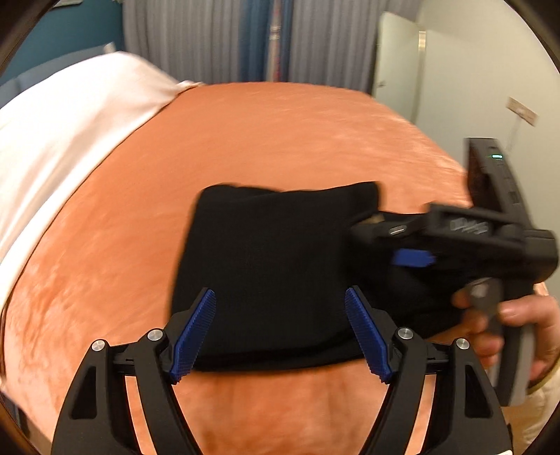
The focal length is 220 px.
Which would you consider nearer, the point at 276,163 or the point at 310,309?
the point at 310,309

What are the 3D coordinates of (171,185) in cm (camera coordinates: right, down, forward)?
(-20.4, -9.5, 36.7)

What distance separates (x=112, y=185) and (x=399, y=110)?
2.742m

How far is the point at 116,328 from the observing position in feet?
0.607

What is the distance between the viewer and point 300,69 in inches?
59.76

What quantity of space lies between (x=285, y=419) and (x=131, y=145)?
2.382 feet

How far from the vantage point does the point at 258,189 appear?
34.6cm

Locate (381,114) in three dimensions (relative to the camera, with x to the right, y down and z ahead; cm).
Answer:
(47.2, -57.2, 83.7)

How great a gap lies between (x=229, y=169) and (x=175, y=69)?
1944 millimetres

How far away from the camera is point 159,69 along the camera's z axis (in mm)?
1366

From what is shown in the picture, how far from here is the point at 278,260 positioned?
0.250 meters

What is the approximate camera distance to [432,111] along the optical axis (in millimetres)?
1448

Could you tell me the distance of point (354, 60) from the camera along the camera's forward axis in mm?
1420

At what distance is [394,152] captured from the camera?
0.524 meters

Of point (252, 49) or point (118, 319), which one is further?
point (252, 49)

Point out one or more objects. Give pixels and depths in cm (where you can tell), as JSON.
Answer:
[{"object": "black pants", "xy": [266, 266], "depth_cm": 24.4}, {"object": "white sheet", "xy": [70, 126]}, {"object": "orange bedspread", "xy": [280, 140], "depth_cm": 50.4}]

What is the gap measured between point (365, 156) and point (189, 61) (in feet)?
6.406

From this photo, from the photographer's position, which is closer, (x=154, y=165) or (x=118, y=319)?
(x=118, y=319)
